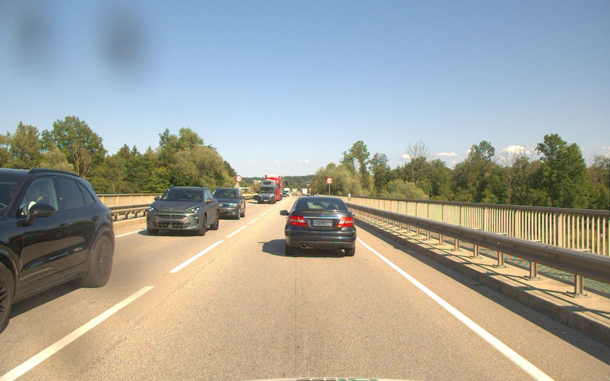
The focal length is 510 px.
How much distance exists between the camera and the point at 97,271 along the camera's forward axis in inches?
307

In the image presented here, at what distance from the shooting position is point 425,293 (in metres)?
8.10

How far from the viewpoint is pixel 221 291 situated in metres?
7.96

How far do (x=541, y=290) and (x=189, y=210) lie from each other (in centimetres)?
1172

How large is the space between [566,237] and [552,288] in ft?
7.44

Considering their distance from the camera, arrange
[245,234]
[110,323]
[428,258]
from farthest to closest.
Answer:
[245,234] → [428,258] → [110,323]

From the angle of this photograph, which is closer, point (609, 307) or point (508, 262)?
point (609, 307)

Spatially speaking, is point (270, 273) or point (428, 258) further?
point (428, 258)

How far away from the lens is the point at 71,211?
7.12 metres

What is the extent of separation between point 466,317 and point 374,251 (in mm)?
7439

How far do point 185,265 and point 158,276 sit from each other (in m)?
1.33

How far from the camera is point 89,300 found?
719 centimetres

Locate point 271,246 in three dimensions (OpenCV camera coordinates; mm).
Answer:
(-1125, 1631, 14835)

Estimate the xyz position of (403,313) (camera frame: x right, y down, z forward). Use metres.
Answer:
(1.21, 1.56, 6.62)

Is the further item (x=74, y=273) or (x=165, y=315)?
(x=74, y=273)

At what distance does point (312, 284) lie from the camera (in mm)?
8636

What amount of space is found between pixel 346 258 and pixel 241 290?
464 centimetres

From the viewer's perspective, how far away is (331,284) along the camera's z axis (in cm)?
868

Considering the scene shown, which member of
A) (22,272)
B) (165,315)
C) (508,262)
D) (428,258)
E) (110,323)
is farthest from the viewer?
(428,258)

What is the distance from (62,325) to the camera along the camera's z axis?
580 cm

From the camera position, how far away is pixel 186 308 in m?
6.74

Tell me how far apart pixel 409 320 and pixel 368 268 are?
435 cm

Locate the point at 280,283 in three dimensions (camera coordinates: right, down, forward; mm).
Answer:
(-495, 1547, 8673)
